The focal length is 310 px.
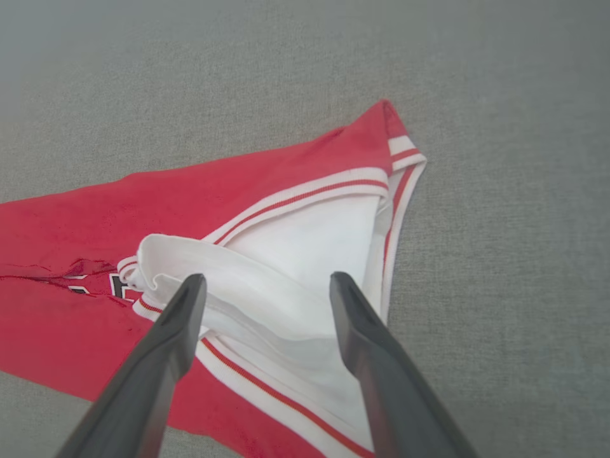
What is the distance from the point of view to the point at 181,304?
0.085 m

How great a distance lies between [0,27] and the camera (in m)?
0.611

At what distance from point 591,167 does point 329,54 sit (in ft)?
0.496

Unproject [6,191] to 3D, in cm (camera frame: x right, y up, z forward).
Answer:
(-30.0, 4.0, 27.9)

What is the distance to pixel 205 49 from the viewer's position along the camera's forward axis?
0.254m

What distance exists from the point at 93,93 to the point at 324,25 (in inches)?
8.80

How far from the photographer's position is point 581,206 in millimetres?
151

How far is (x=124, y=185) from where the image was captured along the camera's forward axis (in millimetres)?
211

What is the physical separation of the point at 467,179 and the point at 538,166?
0.030 m

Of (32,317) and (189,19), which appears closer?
(32,317)

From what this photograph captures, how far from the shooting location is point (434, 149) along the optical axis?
0.566ft

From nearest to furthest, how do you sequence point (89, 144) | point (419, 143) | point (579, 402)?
point (579, 402), point (419, 143), point (89, 144)

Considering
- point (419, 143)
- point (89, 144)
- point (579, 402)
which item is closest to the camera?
point (579, 402)

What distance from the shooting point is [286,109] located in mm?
203

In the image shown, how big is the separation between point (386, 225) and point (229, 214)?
0.283ft

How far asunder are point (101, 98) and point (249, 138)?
181 mm

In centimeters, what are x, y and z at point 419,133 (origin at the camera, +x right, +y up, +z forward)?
(5.9, 4.9, 17.7)

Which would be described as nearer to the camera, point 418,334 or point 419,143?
point 418,334

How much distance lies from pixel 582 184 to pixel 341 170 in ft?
0.349

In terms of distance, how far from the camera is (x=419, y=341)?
0.148 m

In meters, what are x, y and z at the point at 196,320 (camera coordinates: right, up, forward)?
(-0.032, -0.027, 0.088)

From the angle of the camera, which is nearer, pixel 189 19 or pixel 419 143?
pixel 419 143

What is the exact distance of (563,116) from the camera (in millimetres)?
164
